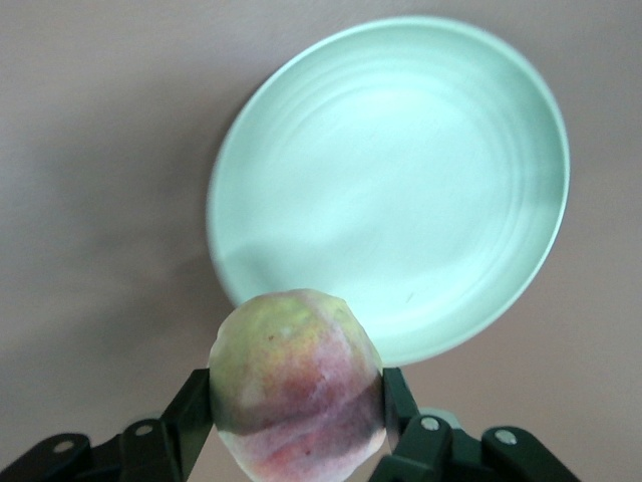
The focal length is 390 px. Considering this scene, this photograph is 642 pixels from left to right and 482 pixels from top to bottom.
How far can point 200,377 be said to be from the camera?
14.6cm

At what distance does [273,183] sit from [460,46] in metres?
0.133

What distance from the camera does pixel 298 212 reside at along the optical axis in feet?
0.823

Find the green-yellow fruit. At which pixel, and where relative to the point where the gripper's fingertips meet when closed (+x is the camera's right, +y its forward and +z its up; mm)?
(296, 386), offset (1, -21, 7)

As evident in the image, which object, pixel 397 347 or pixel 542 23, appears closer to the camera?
pixel 542 23

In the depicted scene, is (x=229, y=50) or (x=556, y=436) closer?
(x=229, y=50)

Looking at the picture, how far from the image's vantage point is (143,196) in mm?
237

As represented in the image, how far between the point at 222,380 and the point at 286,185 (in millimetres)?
130

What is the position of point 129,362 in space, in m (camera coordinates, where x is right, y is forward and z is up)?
(-0.145, 0.288, -0.089)

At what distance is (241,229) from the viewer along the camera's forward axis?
24.4 cm

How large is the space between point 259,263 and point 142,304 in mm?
89

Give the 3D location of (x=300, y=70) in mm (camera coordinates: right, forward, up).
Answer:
(-13, 212, 94)

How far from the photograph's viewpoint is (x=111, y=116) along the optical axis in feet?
0.709

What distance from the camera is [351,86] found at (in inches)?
8.80

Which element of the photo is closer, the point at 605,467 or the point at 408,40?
the point at 408,40

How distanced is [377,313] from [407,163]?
114mm

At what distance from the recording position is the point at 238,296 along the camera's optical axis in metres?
0.257

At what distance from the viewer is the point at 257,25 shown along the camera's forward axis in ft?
0.677
